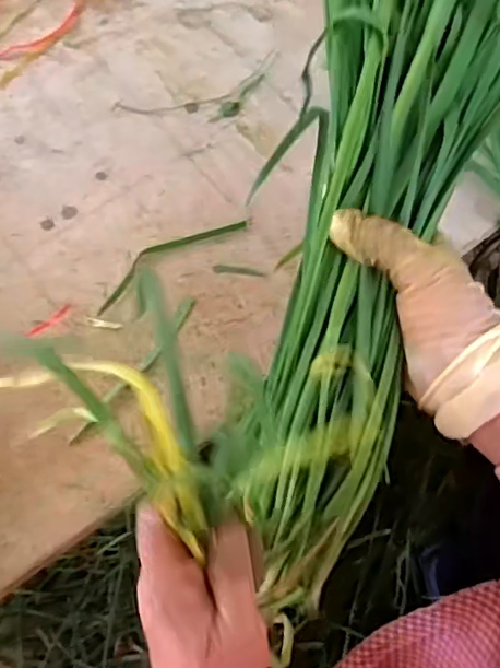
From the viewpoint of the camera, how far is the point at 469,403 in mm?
319

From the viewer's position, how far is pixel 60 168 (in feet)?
1.81

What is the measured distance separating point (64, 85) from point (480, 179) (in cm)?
35.7

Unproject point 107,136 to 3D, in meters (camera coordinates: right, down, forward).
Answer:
(-0.115, -0.158, 0.560)

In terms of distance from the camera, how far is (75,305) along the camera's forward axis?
49.1 cm

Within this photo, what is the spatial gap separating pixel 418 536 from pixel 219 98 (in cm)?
46.6

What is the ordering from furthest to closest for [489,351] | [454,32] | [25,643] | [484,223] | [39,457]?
[25,643], [484,223], [39,457], [454,32], [489,351]

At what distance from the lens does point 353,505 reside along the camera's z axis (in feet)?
1.17

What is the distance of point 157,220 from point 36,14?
0.26 metres

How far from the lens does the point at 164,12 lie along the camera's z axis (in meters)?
0.62

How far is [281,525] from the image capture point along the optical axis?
347 millimetres

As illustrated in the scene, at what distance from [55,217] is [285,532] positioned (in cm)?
32.1

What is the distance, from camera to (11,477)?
0.44m

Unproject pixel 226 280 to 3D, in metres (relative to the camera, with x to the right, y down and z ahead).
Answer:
(-0.016, -0.037, 0.492)

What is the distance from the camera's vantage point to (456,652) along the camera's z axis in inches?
15.75

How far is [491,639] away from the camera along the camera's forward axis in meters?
0.38

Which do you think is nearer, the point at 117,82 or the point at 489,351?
the point at 489,351

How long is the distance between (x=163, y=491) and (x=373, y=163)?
7.86 inches

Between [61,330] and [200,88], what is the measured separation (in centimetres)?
24.2

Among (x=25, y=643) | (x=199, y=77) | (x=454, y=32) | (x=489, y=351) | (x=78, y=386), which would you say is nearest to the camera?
(x=78, y=386)

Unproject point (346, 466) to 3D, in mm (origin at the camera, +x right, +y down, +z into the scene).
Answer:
(53, 73, 344)

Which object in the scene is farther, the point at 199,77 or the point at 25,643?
the point at 25,643

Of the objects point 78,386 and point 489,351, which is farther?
point 489,351
